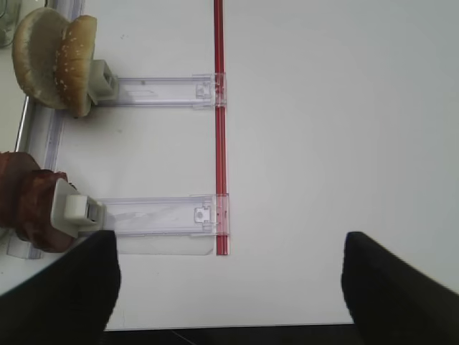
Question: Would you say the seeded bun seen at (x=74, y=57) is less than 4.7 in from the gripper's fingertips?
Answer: No.

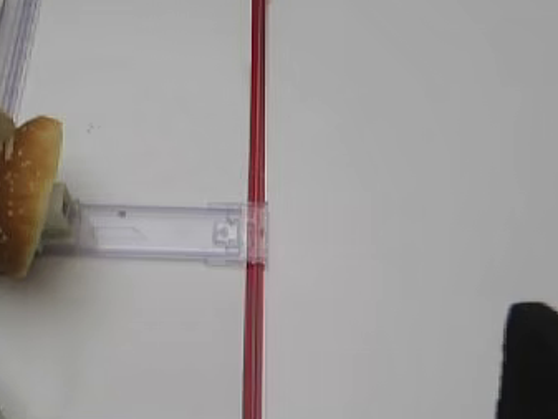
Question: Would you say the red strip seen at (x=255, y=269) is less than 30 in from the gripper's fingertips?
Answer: Yes.

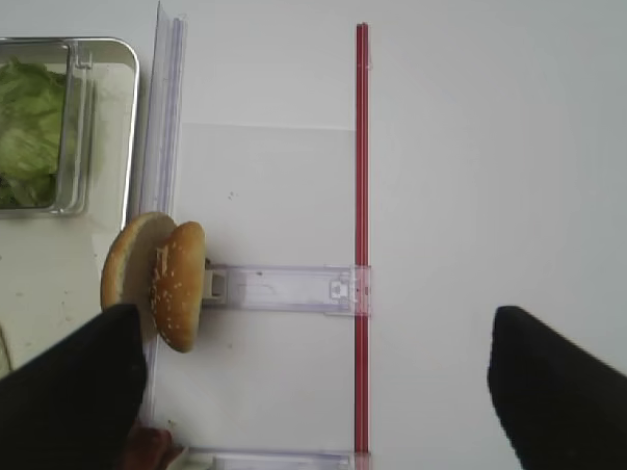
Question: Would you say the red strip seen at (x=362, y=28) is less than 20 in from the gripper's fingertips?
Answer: Yes.

